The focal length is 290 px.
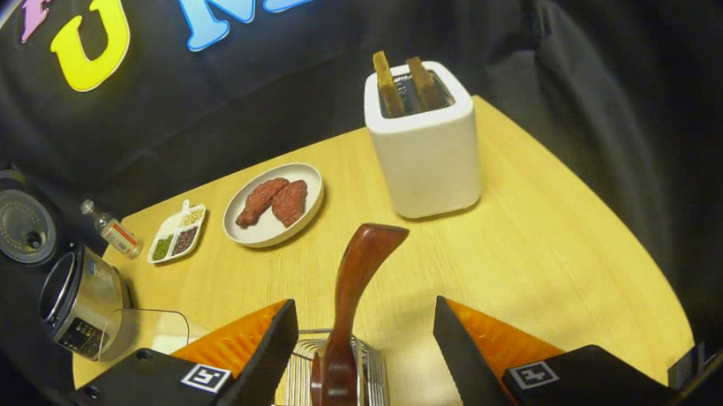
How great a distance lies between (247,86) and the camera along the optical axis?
591mm

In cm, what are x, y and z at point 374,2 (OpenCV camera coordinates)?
(3.0, -53.7, 51.3)

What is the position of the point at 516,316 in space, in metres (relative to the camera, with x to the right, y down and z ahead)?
(0.165, 0.140, 0.250)

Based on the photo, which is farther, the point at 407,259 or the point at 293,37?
the point at 293,37

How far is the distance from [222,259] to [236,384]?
0.445 meters

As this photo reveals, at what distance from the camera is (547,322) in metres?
0.229

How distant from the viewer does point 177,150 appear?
2.126ft

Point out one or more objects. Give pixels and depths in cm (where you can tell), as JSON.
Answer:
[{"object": "desk", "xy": [546, 252], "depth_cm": 29.2}, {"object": "wooden spoon", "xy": [350, 306]}, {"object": "wire chopstick holder", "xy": [372, 384]}, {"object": "white toaster", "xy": [425, 147], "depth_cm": 29.2}]

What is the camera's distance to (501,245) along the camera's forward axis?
0.326 meters

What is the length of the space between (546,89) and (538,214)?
0.528 m

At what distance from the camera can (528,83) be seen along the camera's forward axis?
2.077ft

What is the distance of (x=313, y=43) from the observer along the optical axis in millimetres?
557

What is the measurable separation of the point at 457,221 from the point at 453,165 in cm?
11.0

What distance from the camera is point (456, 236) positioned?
1.186ft

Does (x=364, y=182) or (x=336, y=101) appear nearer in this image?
(x=364, y=182)

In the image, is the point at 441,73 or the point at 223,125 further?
the point at 223,125

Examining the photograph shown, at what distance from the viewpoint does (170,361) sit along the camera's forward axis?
0.067 metres

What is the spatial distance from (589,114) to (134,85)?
1172 mm
